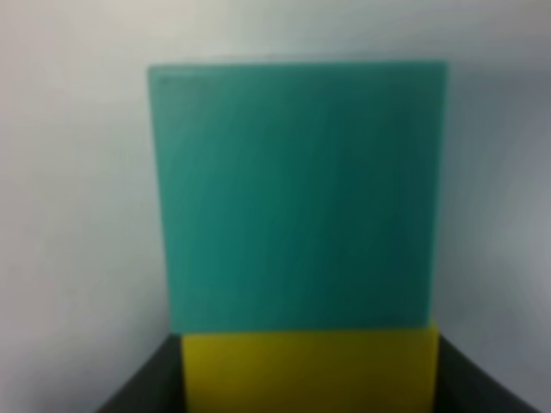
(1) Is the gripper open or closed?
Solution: It is partly open, with its jaws on either side of the yellow block.
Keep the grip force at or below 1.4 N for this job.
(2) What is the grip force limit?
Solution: The grip force limit is 1.4 N.
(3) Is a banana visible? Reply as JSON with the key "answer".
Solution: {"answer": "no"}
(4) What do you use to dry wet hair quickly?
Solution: A hair dryer
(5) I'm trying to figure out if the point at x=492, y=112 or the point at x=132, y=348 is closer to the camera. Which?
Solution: The point at x=132, y=348
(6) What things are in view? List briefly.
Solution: Teal-green block, yellow block, dark gripper jaws, grey surface
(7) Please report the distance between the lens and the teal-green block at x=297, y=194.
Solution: 9 cm
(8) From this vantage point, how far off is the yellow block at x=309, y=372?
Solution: 10 cm
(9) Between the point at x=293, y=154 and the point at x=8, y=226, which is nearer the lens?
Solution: The point at x=293, y=154
